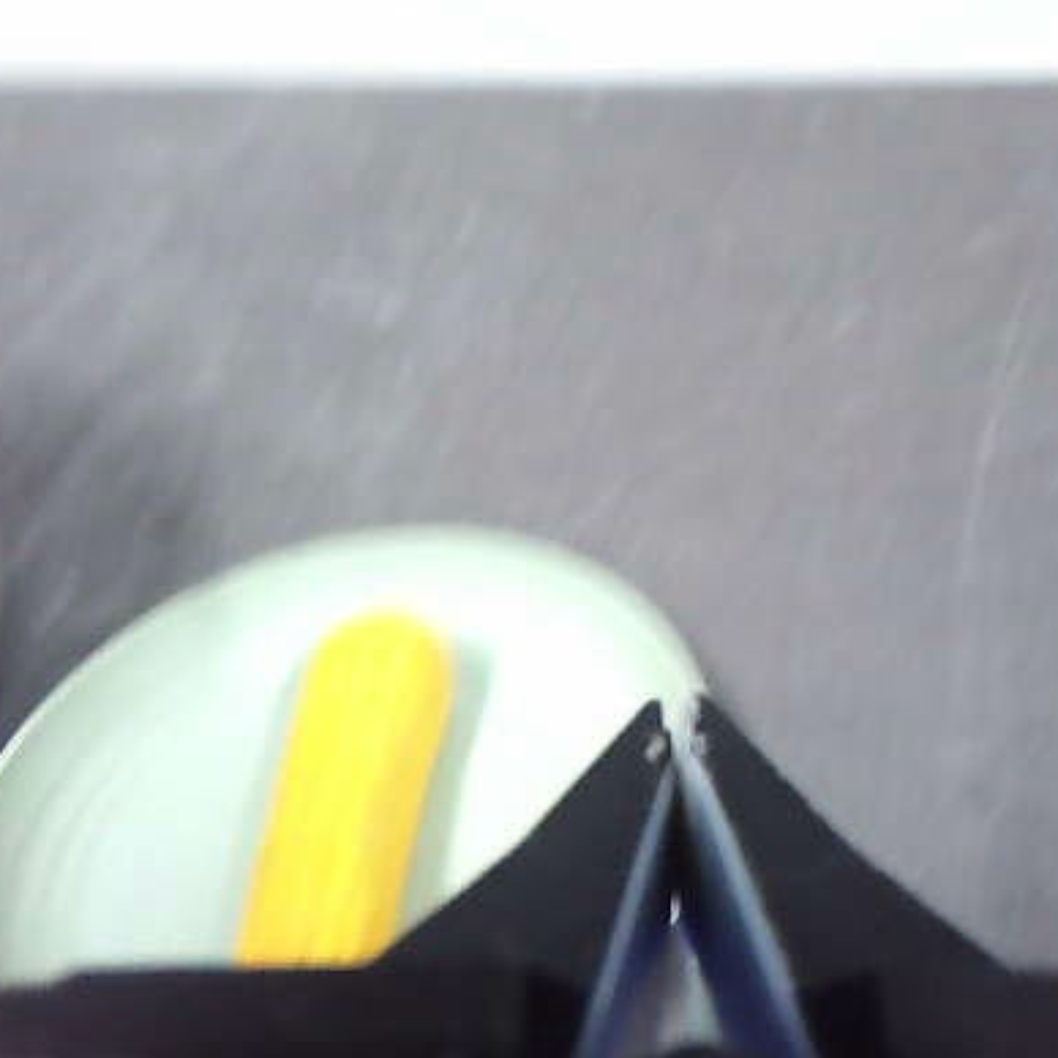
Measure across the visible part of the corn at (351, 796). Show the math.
Physical size ≈ 3.8 cm
Edge pixels: (279, 779), (422, 814)
Apparent size = √((422 - 279)² + (814 - 779)²) = 147 px
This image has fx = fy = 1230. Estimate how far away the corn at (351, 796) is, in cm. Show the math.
Distance = focal length · physical size / apparent size = 1230 · 3.8 / 147 = 31.8 cm
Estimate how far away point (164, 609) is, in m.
0.39
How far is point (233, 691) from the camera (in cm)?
38.4
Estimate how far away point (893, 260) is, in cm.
59.2
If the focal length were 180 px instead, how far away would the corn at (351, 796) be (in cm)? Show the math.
Distance = focal length · physical size / apparent size = 180 · 3.8 / 147 = 4.7 cm
